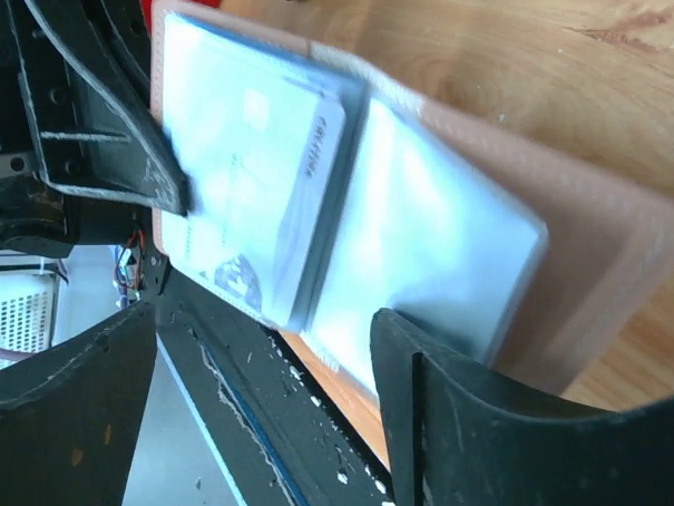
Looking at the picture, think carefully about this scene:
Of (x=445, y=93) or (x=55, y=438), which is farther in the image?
(x=445, y=93)

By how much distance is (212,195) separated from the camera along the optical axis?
0.16 metres

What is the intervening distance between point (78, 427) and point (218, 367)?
277 mm

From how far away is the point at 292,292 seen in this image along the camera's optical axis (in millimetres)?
161

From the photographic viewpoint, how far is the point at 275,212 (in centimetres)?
15.0

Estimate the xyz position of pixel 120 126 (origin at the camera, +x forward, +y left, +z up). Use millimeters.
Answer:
(172, 81, 48)

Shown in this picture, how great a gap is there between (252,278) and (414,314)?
0.06 meters

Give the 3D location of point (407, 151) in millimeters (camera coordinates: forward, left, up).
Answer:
(124, -17, 26)

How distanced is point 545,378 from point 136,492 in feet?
1.69

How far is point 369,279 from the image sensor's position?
0.14 m

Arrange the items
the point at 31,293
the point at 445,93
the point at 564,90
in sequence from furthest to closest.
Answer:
the point at 31,293
the point at 445,93
the point at 564,90

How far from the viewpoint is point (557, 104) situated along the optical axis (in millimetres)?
175

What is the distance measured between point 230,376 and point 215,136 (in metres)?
0.24

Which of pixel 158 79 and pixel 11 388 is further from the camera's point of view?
pixel 158 79

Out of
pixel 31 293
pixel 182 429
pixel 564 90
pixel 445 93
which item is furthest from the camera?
pixel 31 293

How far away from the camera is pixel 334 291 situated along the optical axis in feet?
0.51

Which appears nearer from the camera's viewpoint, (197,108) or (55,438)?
(55,438)

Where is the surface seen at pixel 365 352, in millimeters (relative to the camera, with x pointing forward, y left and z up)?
(153, -9, -32)

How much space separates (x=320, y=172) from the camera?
13.6 centimetres

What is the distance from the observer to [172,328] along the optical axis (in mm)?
417

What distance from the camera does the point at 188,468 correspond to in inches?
15.73

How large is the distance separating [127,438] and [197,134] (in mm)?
94

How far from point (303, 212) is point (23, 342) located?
905 millimetres
